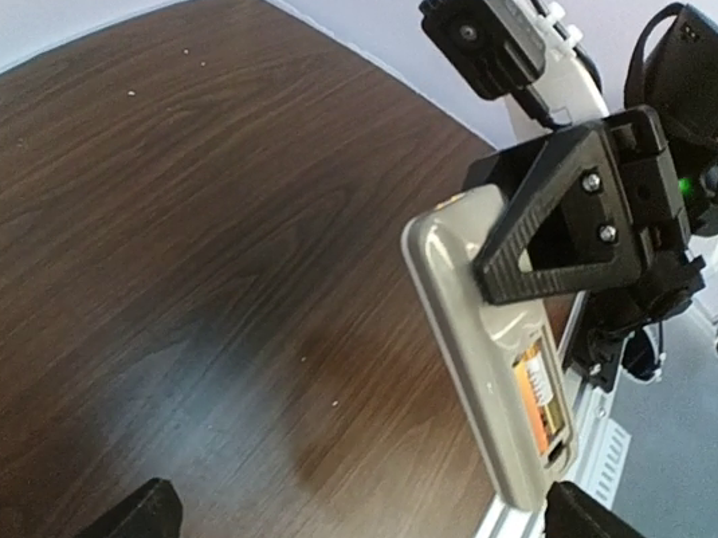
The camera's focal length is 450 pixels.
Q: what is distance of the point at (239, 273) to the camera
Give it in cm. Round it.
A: 37 centimetres
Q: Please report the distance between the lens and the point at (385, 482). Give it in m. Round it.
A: 0.31 metres
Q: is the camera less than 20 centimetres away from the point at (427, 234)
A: yes
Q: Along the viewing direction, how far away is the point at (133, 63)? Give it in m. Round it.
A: 0.47 metres
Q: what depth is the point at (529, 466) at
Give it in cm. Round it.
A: 16 centimetres
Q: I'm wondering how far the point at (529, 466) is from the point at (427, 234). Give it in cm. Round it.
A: 10 centimetres
